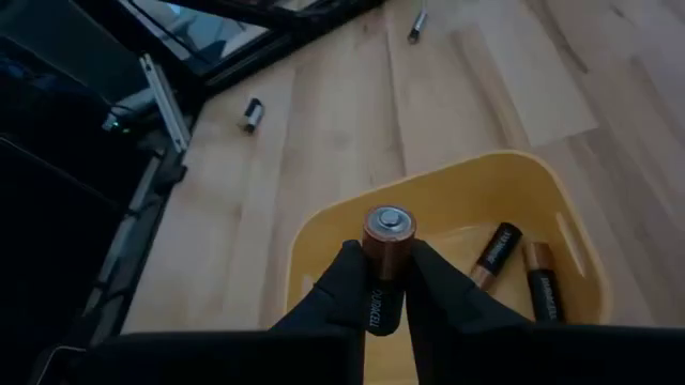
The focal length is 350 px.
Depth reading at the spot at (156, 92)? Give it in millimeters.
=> 532 mm
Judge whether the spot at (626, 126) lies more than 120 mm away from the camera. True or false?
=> true
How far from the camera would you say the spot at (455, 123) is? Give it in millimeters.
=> 287 mm
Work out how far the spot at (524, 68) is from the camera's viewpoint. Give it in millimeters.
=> 280 mm
